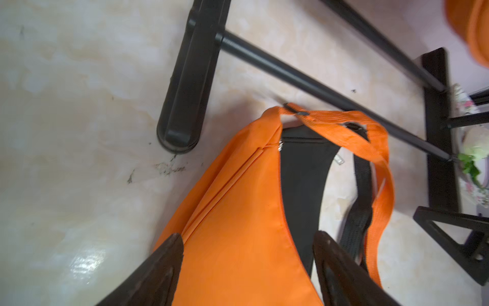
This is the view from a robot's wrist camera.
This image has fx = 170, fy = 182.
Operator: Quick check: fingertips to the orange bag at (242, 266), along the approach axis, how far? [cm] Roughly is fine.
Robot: 3 centimetres
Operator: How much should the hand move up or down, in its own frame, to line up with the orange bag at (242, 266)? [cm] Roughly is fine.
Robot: down 8 centimetres
